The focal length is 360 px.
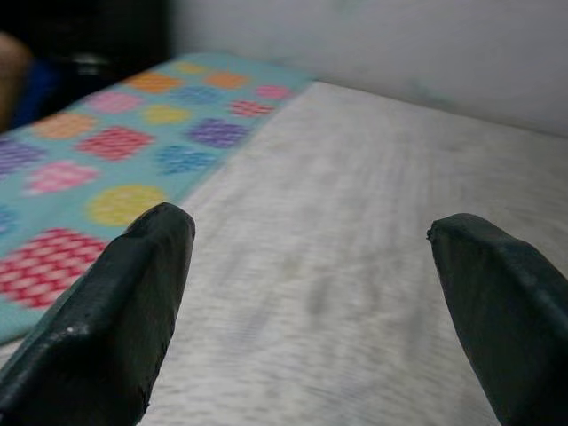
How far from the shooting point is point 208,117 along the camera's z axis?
3.317 ft

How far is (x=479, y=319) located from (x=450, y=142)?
1091 millimetres

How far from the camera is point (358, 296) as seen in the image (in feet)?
1.833

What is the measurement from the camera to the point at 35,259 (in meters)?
0.559

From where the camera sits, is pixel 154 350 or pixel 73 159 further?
pixel 73 159

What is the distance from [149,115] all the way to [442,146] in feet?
2.688

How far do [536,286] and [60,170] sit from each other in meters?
0.868

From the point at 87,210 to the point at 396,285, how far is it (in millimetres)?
563

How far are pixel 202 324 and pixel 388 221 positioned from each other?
41.1cm

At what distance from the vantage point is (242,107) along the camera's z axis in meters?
1.082

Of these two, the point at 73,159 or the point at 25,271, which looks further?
the point at 73,159

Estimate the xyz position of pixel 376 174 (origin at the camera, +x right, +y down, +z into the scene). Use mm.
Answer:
(222, -84, 858)

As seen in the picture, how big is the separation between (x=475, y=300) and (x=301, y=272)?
0.513 metres

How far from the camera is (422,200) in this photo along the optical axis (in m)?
0.792

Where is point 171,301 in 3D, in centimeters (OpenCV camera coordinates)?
(-2.6, 2.1, 8.4)

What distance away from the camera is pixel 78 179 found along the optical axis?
0.739 meters

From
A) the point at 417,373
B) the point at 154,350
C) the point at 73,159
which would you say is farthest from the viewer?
the point at 73,159

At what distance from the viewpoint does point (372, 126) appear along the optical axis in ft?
3.540

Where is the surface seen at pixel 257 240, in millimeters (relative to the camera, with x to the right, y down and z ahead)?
(-45, 55, 638)

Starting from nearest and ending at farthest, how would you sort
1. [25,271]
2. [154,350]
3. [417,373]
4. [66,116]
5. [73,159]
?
1. [154,350]
2. [417,373]
3. [25,271]
4. [73,159]
5. [66,116]

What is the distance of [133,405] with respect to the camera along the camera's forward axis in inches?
2.67

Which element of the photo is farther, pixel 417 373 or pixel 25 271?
pixel 25 271

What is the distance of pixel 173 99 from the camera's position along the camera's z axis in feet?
3.513
